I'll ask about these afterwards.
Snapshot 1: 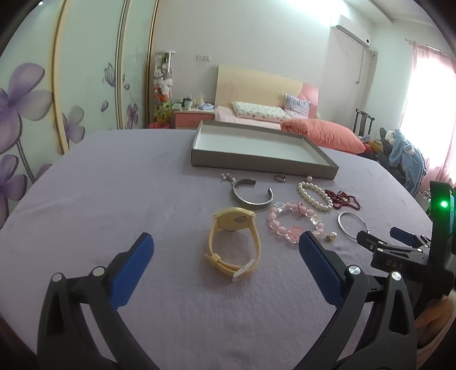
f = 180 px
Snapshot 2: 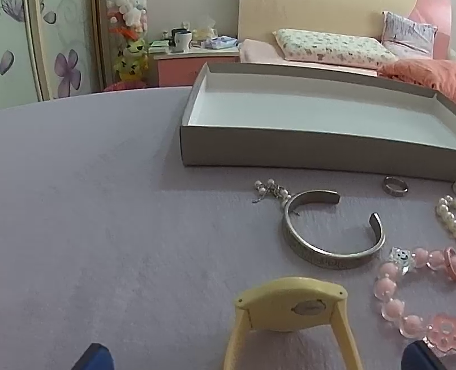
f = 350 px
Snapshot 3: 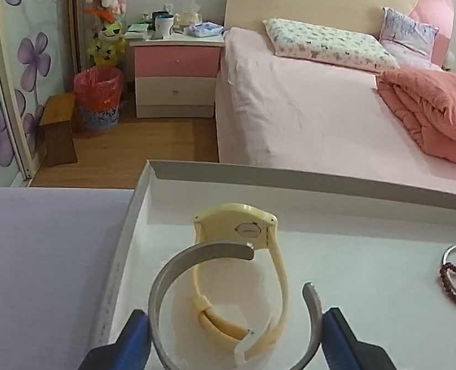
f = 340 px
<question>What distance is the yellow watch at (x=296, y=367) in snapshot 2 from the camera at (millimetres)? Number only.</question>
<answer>138</answer>
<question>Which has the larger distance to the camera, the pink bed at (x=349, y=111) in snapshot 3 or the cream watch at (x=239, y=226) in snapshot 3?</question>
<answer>pink bed</answer>
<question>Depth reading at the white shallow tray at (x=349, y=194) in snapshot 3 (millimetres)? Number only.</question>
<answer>236</answer>
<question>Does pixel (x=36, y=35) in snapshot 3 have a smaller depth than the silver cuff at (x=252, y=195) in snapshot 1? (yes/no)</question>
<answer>no</answer>
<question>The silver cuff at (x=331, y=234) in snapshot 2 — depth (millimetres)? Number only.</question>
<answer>213</answer>
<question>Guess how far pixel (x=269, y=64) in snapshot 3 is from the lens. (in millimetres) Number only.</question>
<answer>1404</answer>
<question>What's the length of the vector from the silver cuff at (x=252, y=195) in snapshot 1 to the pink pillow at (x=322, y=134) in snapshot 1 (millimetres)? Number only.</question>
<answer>1240</answer>
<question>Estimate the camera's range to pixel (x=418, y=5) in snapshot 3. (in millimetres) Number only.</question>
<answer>1702</answer>
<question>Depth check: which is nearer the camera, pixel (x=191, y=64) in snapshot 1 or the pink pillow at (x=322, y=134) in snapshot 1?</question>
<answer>pink pillow at (x=322, y=134) in snapshot 1</answer>
